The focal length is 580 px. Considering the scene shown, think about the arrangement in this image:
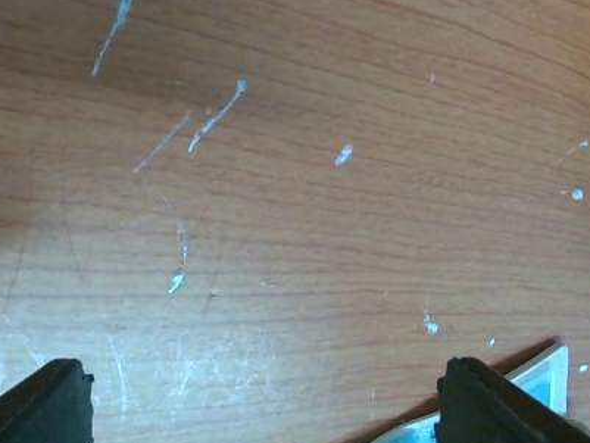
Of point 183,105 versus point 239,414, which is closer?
point 183,105

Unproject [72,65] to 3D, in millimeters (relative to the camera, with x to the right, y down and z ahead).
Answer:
(-45, -31, 111)

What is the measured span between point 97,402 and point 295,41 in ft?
0.322

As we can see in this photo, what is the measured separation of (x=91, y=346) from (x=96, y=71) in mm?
63

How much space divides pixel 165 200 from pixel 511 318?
0.138 metres

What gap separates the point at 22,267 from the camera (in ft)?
0.389

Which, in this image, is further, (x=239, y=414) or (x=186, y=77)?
(x=239, y=414)

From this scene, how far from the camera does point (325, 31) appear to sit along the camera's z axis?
0.139 m

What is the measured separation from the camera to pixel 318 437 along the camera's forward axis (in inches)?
7.06

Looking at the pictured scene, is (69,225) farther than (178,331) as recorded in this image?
No

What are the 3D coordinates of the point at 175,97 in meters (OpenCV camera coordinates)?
(-0.026, -0.027, 0.124)

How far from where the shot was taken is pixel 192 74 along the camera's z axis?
12.5cm

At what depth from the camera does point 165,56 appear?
0.121 metres

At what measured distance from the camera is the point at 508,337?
0.699 ft

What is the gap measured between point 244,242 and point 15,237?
2.12 inches

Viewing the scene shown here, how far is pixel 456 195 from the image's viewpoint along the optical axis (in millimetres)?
179

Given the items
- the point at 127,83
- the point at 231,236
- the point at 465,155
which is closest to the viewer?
the point at 127,83

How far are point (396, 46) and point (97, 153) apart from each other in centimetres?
8.2

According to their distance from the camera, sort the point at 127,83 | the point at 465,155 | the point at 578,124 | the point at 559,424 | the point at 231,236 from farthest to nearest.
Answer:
1. the point at 578,124
2. the point at 465,155
3. the point at 231,236
4. the point at 127,83
5. the point at 559,424

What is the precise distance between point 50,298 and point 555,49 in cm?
16.3

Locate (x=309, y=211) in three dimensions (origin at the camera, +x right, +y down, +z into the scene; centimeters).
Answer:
(0.4, -0.3, 15.2)

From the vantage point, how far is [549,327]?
22.5 centimetres

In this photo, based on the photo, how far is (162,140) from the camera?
12.6 cm
